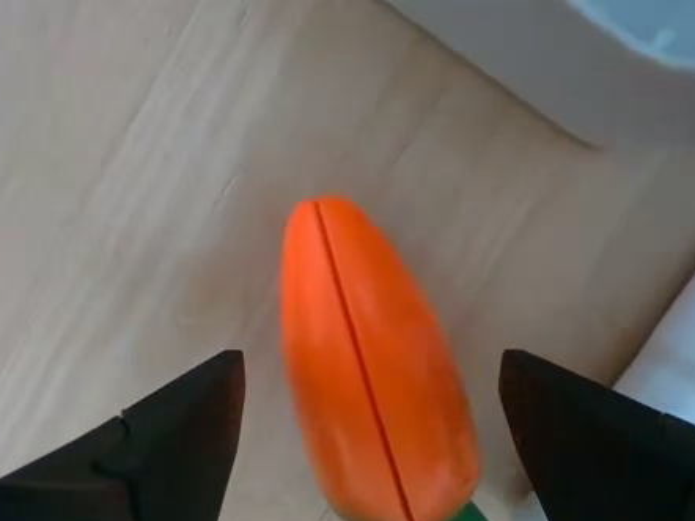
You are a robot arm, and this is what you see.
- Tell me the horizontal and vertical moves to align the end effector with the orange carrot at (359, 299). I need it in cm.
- 0.4 centimetres to the left, 1.8 centimetres up.
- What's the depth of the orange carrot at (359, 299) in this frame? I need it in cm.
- 10.2 centimetres.
